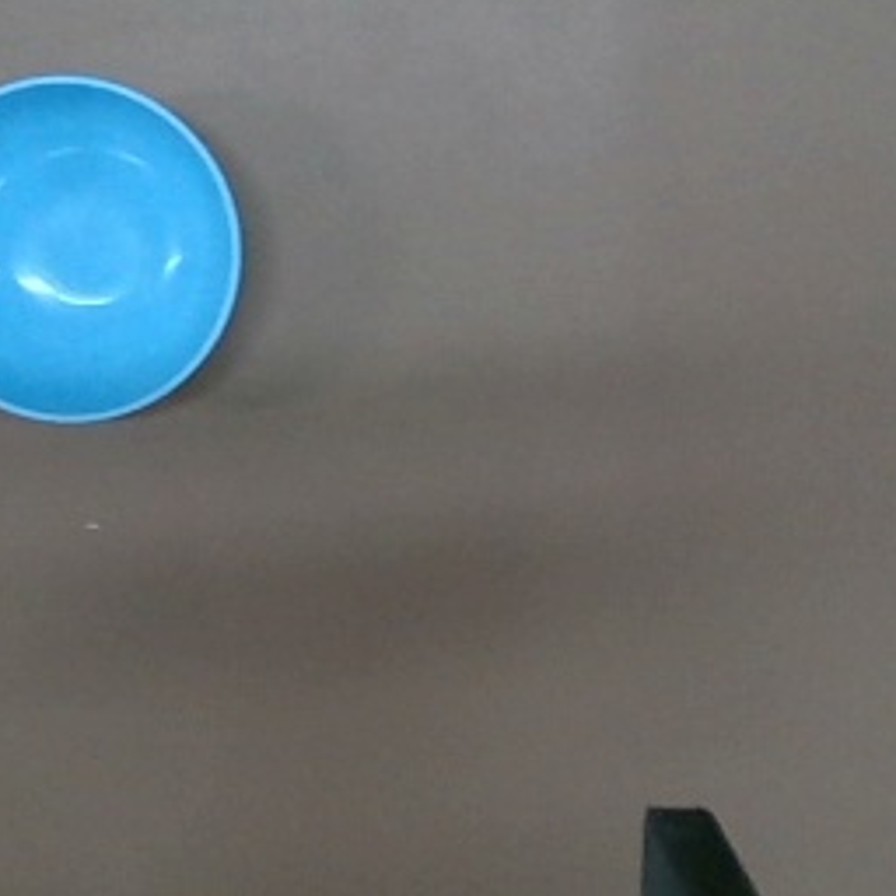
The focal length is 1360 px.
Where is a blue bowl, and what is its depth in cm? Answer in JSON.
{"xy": [64, 246], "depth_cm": 56.2}
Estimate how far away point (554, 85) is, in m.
0.565
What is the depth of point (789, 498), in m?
0.590
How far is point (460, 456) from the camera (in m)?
0.586
